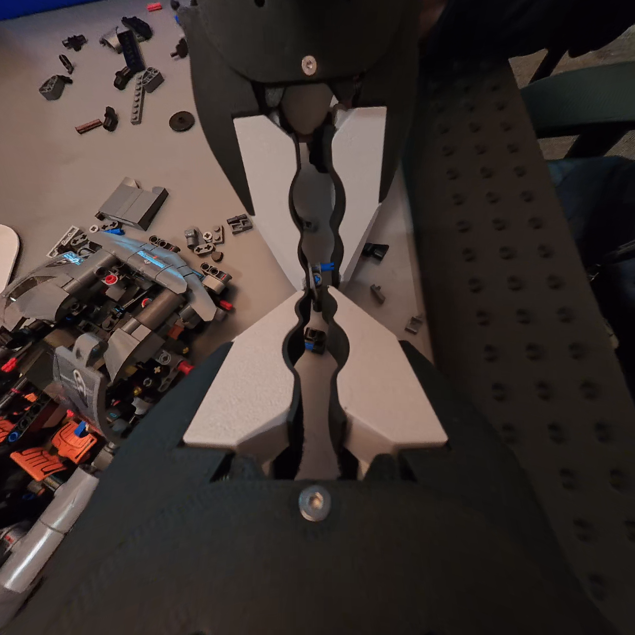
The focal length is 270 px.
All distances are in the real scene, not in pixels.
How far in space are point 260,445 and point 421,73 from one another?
0.989 ft

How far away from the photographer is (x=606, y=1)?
19.5 centimetres

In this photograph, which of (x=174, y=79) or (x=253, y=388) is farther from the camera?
(x=174, y=79)

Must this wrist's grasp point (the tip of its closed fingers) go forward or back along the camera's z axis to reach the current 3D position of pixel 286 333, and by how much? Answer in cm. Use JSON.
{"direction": "back", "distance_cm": 5.3}

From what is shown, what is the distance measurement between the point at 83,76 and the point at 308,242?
0.323 m

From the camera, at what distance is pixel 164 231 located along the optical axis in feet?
0.727

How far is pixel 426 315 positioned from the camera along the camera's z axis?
0.184 metres

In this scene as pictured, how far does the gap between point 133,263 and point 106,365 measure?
0.063m

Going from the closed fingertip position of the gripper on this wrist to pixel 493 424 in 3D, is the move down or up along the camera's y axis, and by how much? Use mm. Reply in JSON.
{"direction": "down", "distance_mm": 74}

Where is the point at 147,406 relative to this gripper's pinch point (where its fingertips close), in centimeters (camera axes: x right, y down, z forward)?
(-10.4, 6.9, 1.0)

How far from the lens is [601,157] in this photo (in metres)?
0.316

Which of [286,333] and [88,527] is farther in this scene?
[286,333]

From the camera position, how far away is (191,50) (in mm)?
99

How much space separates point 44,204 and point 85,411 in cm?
24.5

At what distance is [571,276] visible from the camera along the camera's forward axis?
0.165 m

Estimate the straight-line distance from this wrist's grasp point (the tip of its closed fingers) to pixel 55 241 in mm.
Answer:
240

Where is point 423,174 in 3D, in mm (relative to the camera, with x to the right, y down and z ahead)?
(79, -107, 199)

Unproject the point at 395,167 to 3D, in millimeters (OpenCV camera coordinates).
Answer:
(38, -73, 130)

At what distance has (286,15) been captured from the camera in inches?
3.67

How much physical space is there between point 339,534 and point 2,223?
361 millimetres

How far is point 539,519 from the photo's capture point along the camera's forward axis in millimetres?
50

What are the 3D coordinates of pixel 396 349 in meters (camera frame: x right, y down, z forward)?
(0.027, 0.011, 0.091)

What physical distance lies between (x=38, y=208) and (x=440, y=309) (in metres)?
0.348

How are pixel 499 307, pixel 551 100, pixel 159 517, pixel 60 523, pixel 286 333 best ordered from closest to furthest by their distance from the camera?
pixel 159 517, pixel 286 333, pixel 60 523, pixel 499 307, pixel 551 100

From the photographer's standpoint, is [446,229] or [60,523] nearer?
[60,523]

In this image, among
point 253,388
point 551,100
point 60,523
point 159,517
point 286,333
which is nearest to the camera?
point 159,517

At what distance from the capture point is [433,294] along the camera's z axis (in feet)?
0.588
